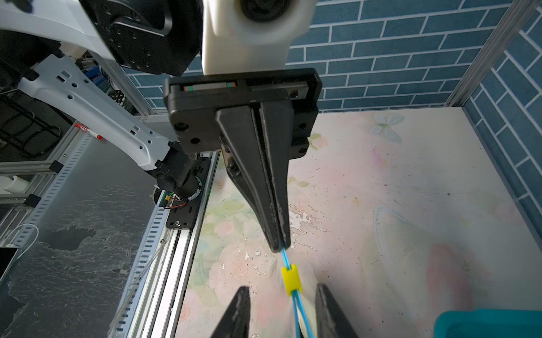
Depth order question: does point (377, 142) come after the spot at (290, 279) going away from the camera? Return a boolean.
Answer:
true
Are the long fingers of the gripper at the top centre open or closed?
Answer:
Closed
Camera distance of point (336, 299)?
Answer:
roughly 37.1 cm
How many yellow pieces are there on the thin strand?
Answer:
Just one
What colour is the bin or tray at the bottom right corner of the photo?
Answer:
It is teal.
